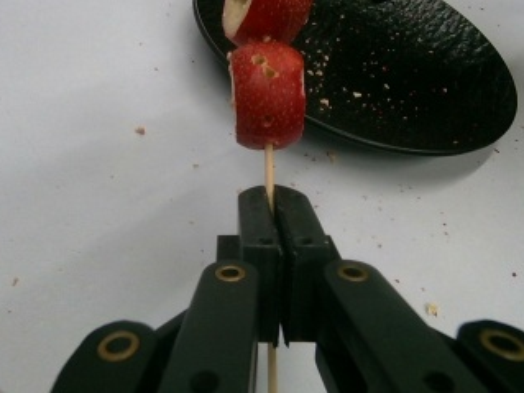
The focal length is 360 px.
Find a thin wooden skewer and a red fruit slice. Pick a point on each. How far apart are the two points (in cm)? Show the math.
Thin wooden skewer: pixel (268, 147), depth ≈ 9.9 cm
Red fruit slice: pixel (266, 63), depth ≈ 9.0 cm
Gap in the image plane ≈ 2.0 cm
Depth gap = 9.9 − 9.0 = 0.9 cm
Straight-line distance = √(gap in the image plane² + depth gap²) = √(2.0² + 0.9²) = 2.2 cm
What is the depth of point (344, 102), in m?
0.196
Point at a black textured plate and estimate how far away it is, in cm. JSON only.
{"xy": [409, 84], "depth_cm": 22.3}
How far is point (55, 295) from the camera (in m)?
0.123
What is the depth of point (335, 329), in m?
0.065
